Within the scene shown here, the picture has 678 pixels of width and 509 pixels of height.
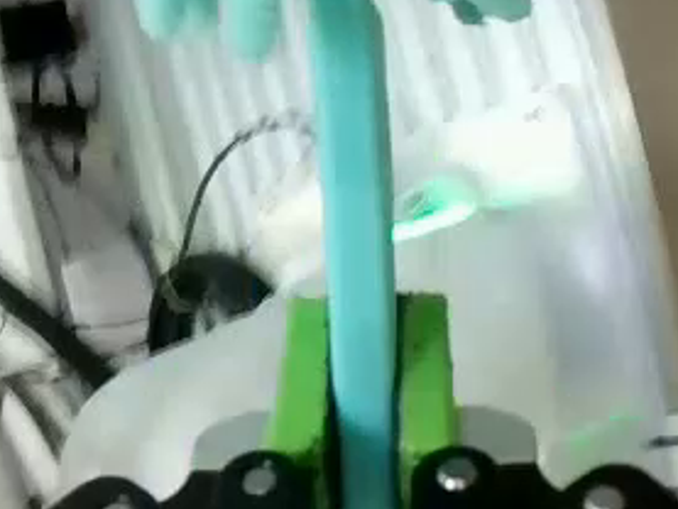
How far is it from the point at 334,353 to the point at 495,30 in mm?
357

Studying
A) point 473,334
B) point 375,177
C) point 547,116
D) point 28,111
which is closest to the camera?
point 375,177

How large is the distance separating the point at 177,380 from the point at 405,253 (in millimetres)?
146

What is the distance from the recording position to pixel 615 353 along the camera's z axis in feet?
1.416

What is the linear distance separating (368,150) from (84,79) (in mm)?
624

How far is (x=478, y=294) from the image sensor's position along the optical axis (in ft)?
1.326

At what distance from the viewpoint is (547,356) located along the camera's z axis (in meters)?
0.419

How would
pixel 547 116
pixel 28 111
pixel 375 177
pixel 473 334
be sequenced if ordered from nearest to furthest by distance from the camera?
pixel 375 177 → pixel 473 334 → pixel 547 116 → pixel 28 111

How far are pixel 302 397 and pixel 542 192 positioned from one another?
343 mm

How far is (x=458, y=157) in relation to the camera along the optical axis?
0.477m

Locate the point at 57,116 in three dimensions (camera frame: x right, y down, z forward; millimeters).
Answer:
(-227, -108, 680)

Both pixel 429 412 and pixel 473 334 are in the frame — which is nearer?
pixel 429 412

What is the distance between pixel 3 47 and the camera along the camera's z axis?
0.655 meters

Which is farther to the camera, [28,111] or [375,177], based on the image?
[28,111]

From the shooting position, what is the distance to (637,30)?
257 millimetres

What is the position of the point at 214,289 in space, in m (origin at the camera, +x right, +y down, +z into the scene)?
(-0.090, 0.026, 0.635)

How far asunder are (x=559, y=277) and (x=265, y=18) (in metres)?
0.352

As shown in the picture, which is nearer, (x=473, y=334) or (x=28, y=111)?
(x=473, y=334)

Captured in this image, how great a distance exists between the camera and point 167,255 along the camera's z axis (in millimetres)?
680

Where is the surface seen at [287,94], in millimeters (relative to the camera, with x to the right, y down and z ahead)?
(-33, -101, 553)

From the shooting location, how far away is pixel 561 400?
431mm

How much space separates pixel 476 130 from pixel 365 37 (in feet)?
1.198

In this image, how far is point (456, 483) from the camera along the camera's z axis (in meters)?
0.102
